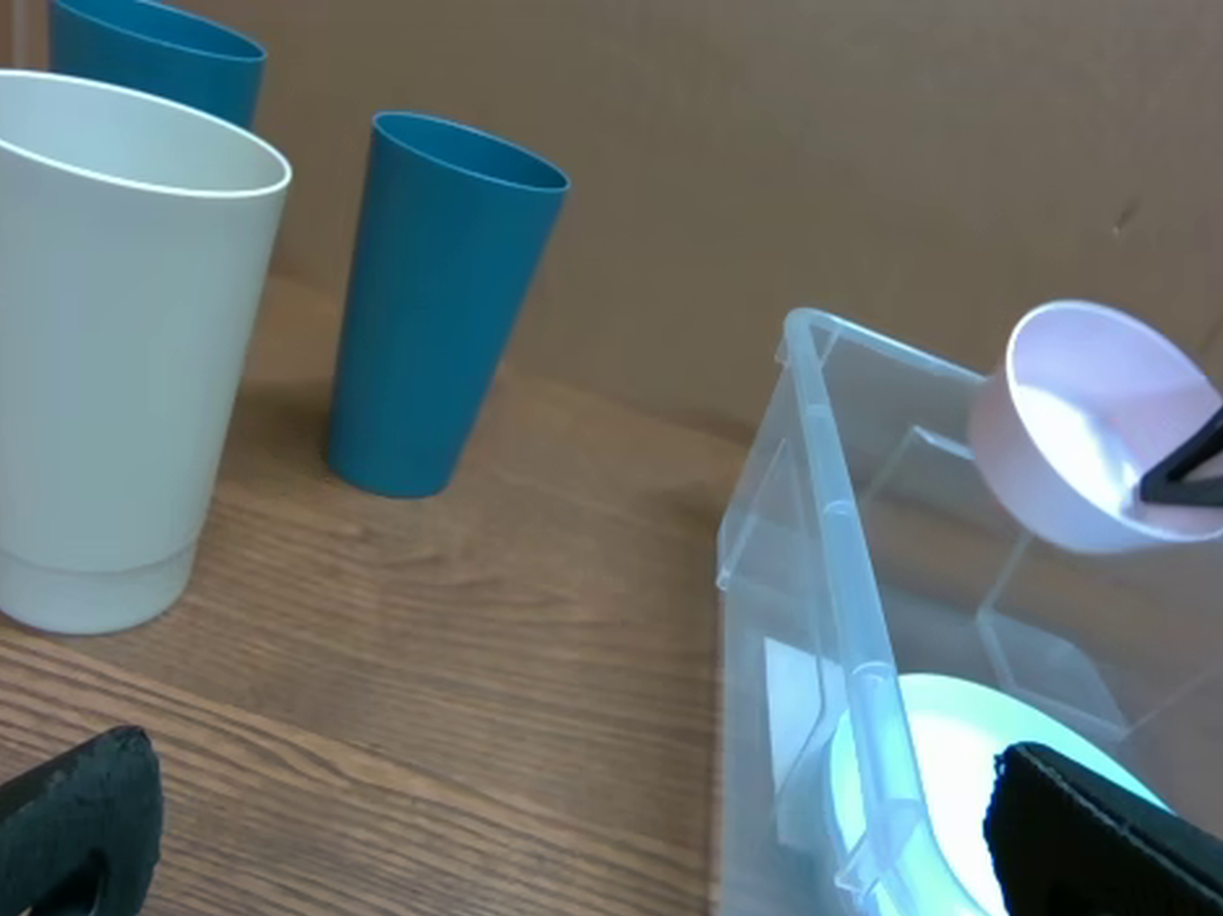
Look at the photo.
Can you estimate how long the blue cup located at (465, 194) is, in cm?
18.0cm
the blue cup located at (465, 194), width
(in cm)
7.2cm
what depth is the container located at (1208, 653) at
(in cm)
44.9cm
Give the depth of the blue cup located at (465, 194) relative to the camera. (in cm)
33.7cm
